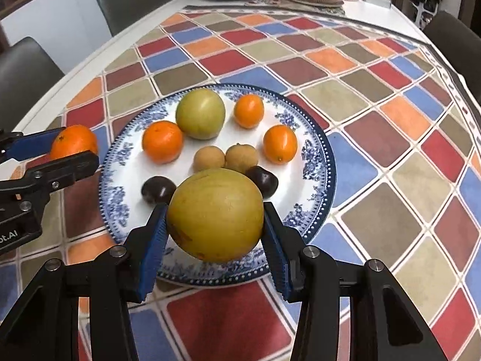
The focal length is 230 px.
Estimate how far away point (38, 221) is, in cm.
8.3
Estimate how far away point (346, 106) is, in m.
0.24
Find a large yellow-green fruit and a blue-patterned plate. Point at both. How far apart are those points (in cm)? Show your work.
Large yellow-green fruit: pixel (216, 214), depth ~ 9.8 cm
Blue-patterned plate: pixel (322, 150), depth ~ 19.1 cm
Difference across the image ~ 10.0 cm
Depth difference = 19.1 - 9.8 = 9.3 cm
Straight-line distance = sqrt(difference across the image**2 + depth difference**2) = sqrt(10.0**2 + 9.3**2) = 13.7 cm
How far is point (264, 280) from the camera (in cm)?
14.1
